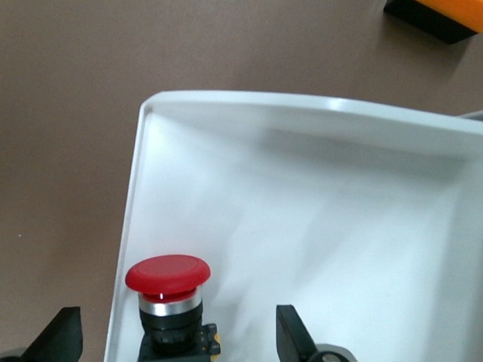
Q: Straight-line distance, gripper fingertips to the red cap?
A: Approximately 2.4 centimetres.
